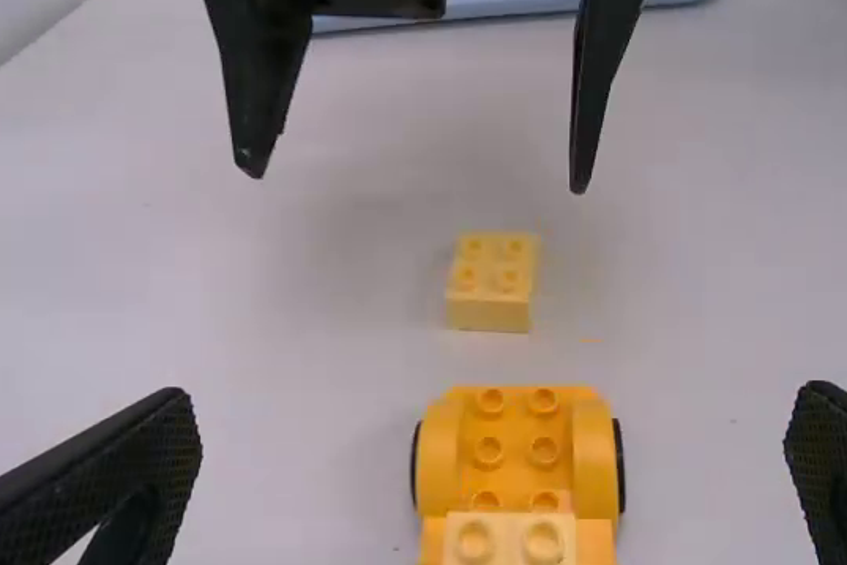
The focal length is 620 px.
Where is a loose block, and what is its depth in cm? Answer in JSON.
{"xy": [492, 283], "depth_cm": 23.3}
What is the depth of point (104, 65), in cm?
45.8
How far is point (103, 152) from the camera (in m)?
0.364
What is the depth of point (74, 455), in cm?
7.0
